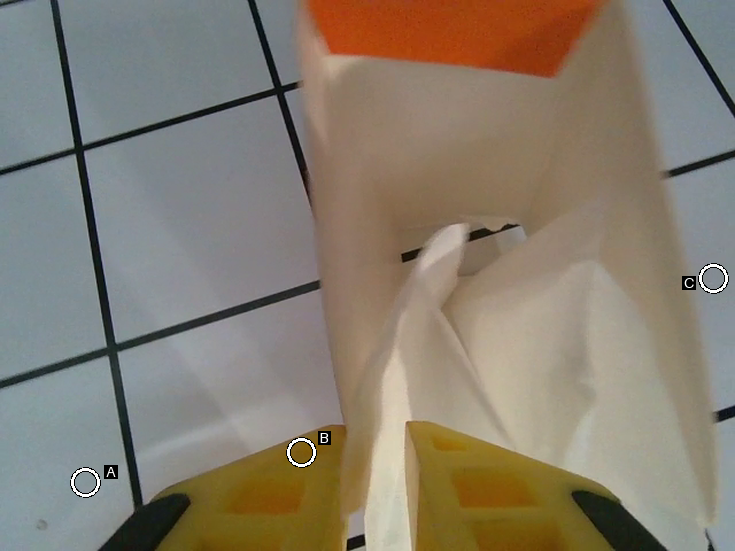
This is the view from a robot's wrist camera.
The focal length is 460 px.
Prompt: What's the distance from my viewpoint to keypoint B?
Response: Approximately 7.6 cm

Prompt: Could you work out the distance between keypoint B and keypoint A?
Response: Approximately 15.1 cm

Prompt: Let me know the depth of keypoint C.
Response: Approximately 19.0 cm

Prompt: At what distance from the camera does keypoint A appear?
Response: Approximately 17.7 cm

